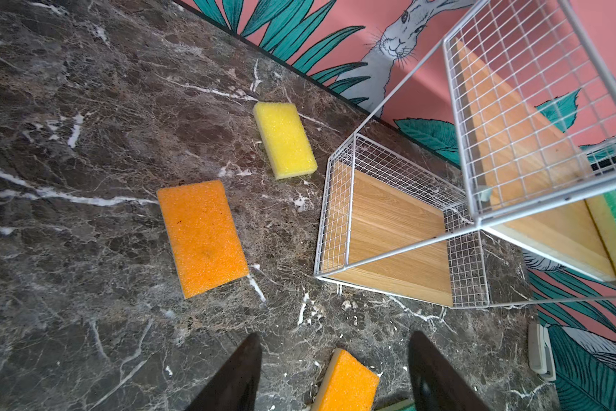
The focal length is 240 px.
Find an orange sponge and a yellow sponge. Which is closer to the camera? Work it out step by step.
Orange sponge: at (196, 211), depth ≈ 27.7 cm
Yellow sponge: at (279, 123), depth ≈ 37.7 cm
Compare the depths: 27.7 < 37.7
Closer to the camera: orange sponge
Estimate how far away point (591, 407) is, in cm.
57.2
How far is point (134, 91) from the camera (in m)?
0.30
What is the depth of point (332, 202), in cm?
39.3
